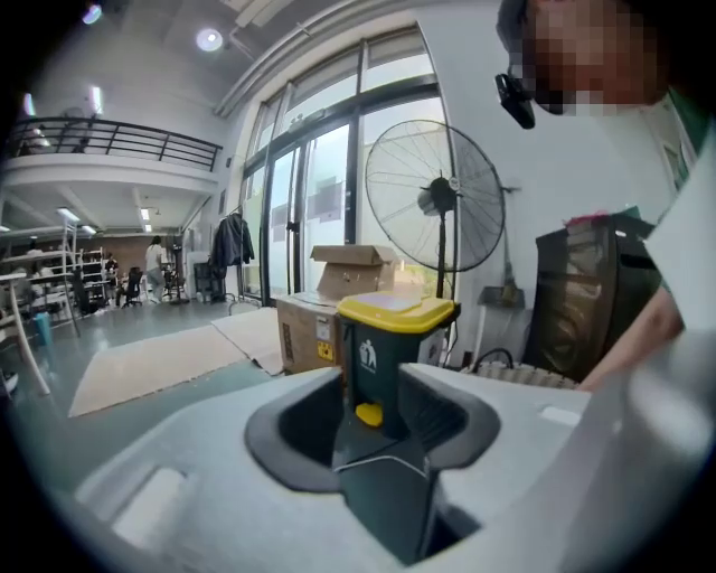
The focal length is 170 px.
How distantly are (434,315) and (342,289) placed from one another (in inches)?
27.90

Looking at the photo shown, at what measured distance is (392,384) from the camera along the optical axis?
1.643 feet

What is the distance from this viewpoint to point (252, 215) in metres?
2.44

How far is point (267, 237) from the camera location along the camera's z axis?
2249 millimetres

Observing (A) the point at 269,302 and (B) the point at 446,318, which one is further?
(A) the point at 269,302

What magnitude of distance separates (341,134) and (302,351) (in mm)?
2222

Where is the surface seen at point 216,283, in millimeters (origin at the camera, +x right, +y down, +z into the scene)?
(-2840, -12, 2590)

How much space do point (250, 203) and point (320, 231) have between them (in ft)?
6.15

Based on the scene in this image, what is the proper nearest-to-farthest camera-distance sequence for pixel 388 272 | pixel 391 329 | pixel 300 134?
pixel 391 329 < pixel 388 272 < pixel 300 134

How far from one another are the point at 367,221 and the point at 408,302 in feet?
3.77

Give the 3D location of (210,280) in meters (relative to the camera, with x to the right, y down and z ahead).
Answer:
(-2.948, -0.076, 2.541)

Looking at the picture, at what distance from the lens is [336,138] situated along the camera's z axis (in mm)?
1601

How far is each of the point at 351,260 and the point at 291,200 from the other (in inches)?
60.30

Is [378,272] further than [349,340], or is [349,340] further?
[378,272]

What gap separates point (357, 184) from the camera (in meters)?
1.50

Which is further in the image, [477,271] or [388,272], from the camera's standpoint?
[388,272]

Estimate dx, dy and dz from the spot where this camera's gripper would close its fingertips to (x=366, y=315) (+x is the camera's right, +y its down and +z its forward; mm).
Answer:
(-6, 43, 411)

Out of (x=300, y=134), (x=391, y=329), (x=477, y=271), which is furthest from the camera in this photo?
(x=300, y=134)

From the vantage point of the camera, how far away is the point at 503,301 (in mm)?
702

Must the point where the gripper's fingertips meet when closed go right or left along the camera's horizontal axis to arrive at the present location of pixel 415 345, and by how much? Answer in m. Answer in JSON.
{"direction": "right", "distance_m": 0.134}

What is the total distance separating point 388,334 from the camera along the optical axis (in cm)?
46.7

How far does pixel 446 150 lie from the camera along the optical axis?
0.88 m

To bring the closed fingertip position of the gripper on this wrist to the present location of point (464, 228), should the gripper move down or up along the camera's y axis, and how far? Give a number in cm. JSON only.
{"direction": "up", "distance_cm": 38.7}

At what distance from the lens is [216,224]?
262.6cm

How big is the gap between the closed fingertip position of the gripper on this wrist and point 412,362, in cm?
41.9

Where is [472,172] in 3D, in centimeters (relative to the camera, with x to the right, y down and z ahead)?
(65.9, -69.0, 82.6)

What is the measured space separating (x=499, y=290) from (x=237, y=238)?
2955 mm
